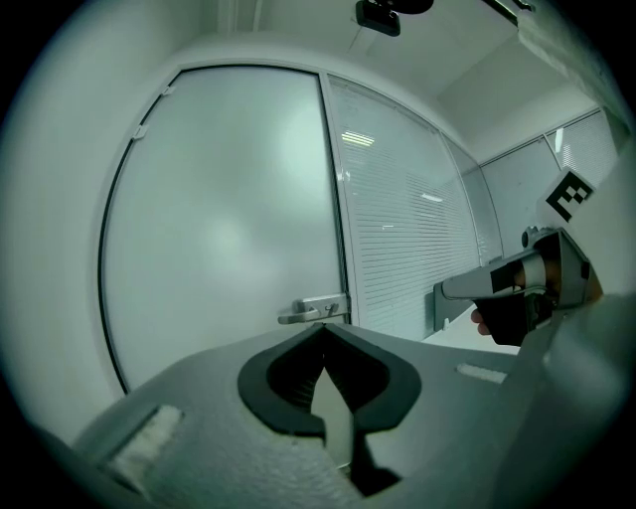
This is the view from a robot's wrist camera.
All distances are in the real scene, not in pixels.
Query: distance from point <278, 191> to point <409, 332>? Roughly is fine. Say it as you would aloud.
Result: seven hundred sixty-three millimetres
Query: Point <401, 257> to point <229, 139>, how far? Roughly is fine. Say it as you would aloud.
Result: eight hundred ten millimetres
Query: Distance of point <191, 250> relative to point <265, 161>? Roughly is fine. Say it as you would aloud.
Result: three hundred sixty-six millimetres
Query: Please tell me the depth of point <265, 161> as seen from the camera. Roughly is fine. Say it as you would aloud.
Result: four hundred fifty millimetres
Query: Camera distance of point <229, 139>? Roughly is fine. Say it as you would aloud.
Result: four hundred fifteen millimetres
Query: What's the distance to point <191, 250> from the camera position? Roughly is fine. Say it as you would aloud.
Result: three hundred forty-three millimetres
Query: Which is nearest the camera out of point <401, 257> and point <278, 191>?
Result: point <278, 191>
